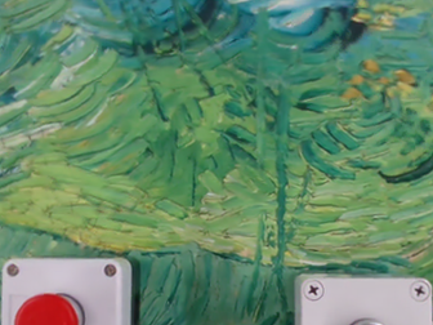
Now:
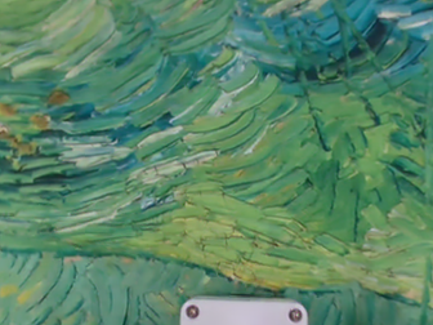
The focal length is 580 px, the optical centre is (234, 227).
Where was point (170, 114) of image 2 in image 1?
[14, 88]
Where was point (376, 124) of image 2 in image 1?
[211, 95]
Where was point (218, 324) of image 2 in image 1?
[37, 281]
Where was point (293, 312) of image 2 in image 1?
[108, 268]
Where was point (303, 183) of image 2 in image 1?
[144, 152]
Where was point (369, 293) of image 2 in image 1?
[206, 253]
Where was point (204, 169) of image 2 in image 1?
[49, 140]
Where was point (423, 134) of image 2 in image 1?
[254, 104]
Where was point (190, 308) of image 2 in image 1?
[10, 267]
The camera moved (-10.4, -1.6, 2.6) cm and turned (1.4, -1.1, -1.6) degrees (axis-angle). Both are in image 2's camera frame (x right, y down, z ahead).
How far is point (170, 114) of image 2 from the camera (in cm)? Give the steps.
In image 1: (14, 88)
Lens distortion: small
Corrected for the turn = (14, 88) rotated by (-1.4, 1.1, 1.6) degrees = (32, 98)
Parallax in x = 32 - 170 = -138 px
Pixels from centre = 32 - 234 = -202 px
Depth = (focal length × move right - pixels from centre × move ahead) / parallax = (580 × (-10.4) - (-202) × 2.6) / (-138) = (-6032 - (-525.2)) / (-138) = -5506.8 / (-138) = 39.9 cm
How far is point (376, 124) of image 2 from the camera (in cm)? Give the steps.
In image 1: (211, 95)
Lens distortion: small
Corrected for the turn = (211, 95) rotated by (-1.4, 1.1, 1.6) degrees = (226, 109)
Parallax in x = 226 - 376 = -150 px
Pixels from centre = 226 - 234 = -8 px
Depth = (focal length × move right - pixels from centre × move ahead) / parallax = (580 × (-10.4) - (-8) × 2.6) / (-150) = (-6032 - (-20.8)) / (-150) = -6011.2 / (-150) = 40.1 cm
